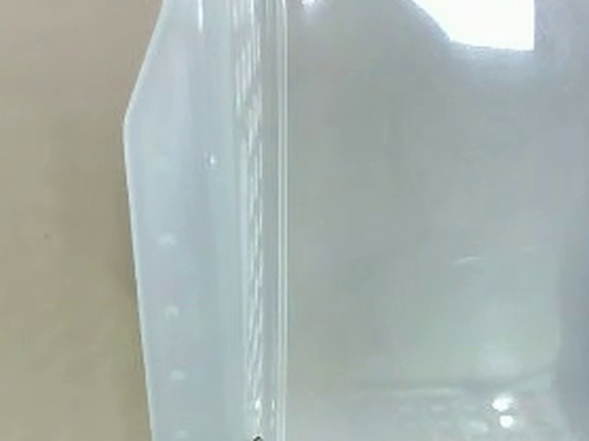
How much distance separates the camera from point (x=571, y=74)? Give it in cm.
Roughly 17.8 cm.
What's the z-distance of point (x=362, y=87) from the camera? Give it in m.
About 0.184 m from the camera.
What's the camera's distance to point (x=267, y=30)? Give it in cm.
I'd say 17.8 cm.
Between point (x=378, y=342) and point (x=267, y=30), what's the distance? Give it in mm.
Around 89 mm, point to point.
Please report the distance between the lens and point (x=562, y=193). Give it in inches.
Maybe 7.5 in.
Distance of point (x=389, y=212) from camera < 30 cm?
Yes.
